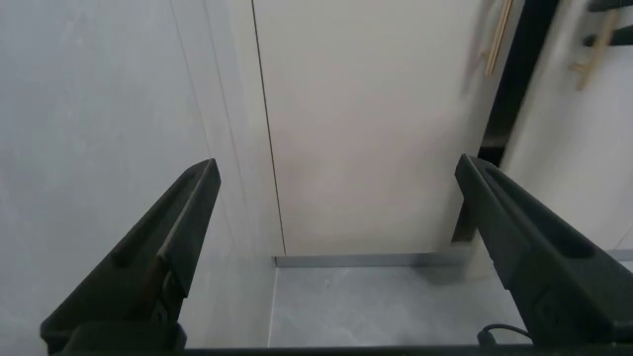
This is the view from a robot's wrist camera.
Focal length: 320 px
1. What's the depth to the point at <314, 266>? Measure in inches. Answer in JSON.
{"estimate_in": 33.0}
2. What's the depth to the point at <291, 315>? Measure in inches. Answer in JSON.
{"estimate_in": 29.9}
3. What's the depth to the point at <311, 128>? Measure in inches. Answer in JSON.
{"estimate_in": 20.6}
4. What's the depth to the point at <51, 103>? Measure in inches. Answer in JSON.
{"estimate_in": 5.6}
5. What's the depth to the point at <497, 105>? Measure in inches. Answer in JSON.
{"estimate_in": 20.0}
6. What's the depth to the point at <368, 193>? Measure in inches. Answer in JSON.
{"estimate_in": 24.1}
7. I'd like the distance from the camera to the point at <38, 165>. Measure in inches. Answer in JSON.
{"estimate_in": 5.3}
